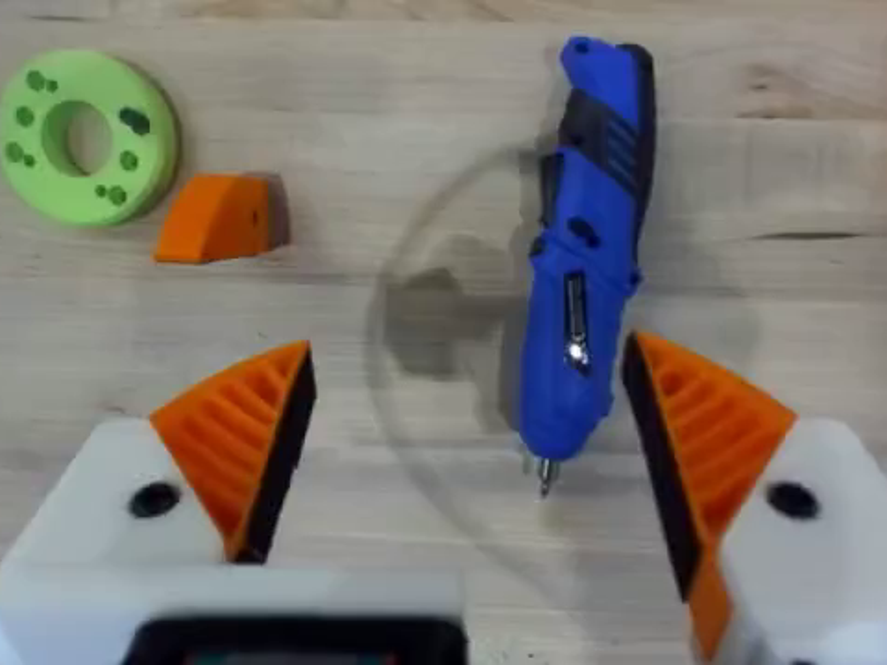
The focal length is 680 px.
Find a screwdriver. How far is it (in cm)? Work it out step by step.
Pixel: (588, 263)
Endpoints: (560, 462), (611, 44)
Size in the image = √((611 − 560)² + (462 − 44)²) = 421 px
True size ≈ 20.1 cm
Distance = focal length × true size / size in the image = 680 × 20.1 / 421 = 32.5 cm
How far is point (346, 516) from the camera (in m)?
0.389
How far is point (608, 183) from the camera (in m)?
0.315
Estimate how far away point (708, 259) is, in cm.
35.5
